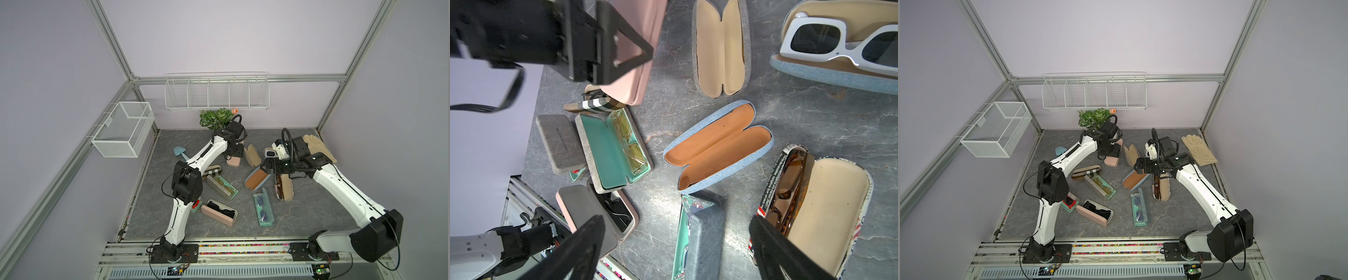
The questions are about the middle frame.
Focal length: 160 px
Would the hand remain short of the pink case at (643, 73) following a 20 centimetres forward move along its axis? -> No.
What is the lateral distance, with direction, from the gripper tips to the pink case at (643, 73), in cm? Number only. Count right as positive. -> -4
